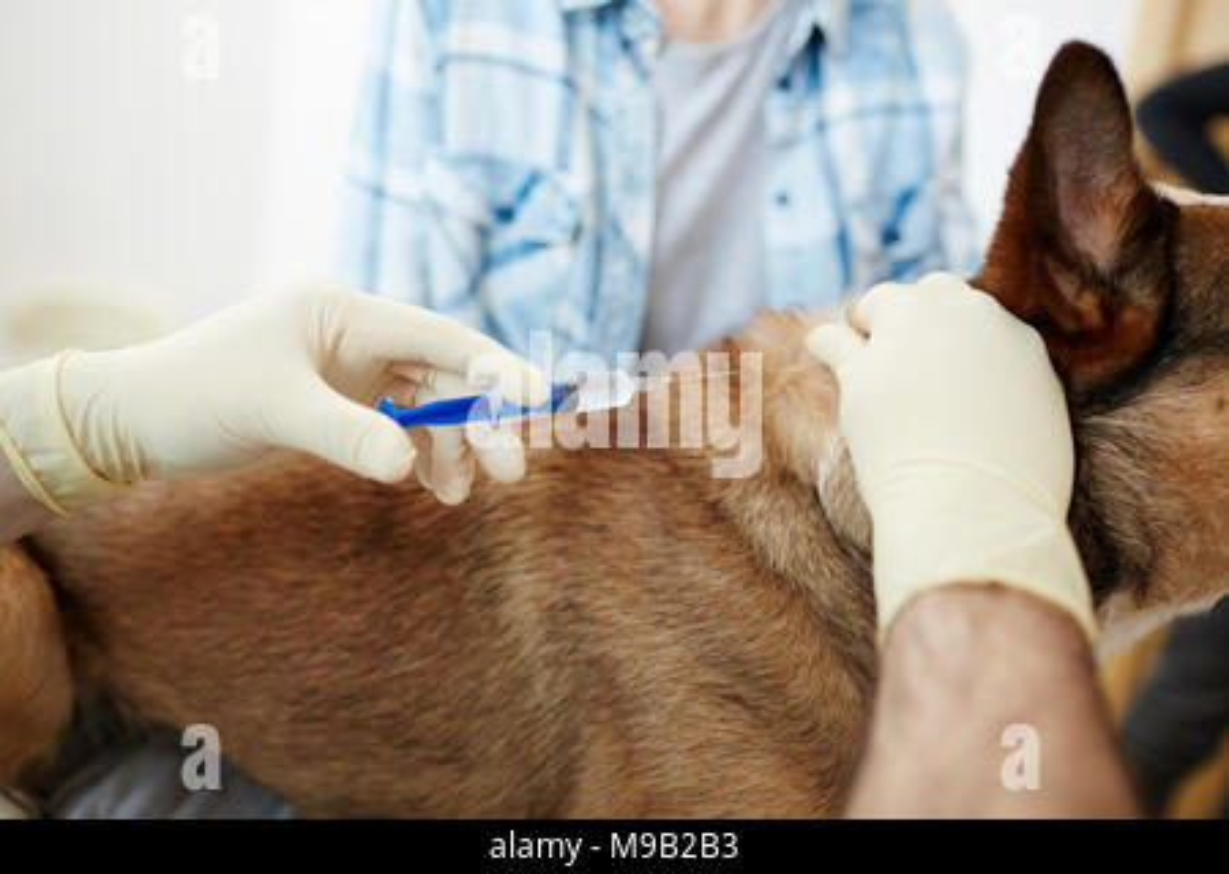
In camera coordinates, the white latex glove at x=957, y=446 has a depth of 46.9 cm.
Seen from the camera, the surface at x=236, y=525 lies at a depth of 59.7 cm.
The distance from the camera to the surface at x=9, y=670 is 57.1 cm.
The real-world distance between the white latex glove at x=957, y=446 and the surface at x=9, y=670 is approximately 42.3 cm.
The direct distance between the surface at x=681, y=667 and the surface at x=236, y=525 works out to 21.9 cm.
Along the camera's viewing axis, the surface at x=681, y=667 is 56.2 cm out.
